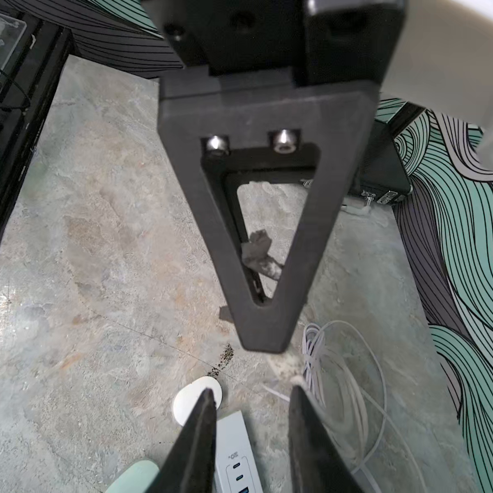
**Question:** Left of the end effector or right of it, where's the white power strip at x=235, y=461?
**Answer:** left

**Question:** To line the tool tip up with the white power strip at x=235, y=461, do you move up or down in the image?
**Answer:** down

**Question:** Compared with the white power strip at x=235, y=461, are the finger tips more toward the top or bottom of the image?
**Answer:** top

